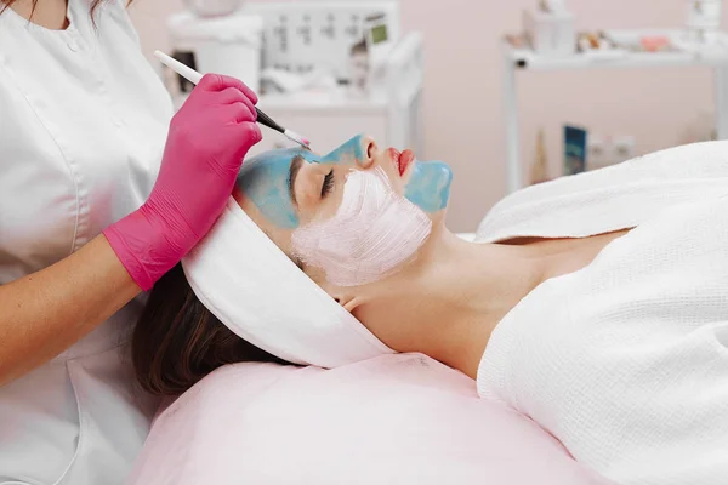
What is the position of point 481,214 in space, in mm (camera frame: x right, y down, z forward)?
(457, -111, 3523)

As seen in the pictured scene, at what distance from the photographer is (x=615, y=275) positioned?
1092 mm

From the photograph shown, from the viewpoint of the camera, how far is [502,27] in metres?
3.36

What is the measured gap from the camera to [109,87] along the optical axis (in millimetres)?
1293

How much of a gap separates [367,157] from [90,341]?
1.53 feet

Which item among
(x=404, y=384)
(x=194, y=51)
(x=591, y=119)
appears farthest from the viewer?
(x=591, y=119)

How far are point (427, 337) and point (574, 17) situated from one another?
1.71 m

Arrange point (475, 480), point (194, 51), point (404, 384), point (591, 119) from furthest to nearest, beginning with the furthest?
point (591, 119) → point (194, 51) → point (404, 384) → point (475, 480)

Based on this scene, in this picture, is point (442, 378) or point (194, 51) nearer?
point (442, 378)

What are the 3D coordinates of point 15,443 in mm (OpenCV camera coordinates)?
(-443, 255, 1147)

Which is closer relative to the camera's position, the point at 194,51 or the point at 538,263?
the point at 538,263

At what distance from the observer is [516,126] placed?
2896 mm

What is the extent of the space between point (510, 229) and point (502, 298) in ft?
0.85

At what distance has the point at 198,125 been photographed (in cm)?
112

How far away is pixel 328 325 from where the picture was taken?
1.20 m

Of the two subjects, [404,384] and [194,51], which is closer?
[404,384]

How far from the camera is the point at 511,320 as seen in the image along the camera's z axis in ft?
3.73

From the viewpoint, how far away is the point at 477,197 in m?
3.51

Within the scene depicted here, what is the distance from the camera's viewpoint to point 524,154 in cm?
348

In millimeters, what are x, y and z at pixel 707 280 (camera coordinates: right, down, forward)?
(405, 45, 1062)

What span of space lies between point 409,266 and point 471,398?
0.68ft

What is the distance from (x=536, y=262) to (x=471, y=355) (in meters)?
0.19

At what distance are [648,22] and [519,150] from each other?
694mm
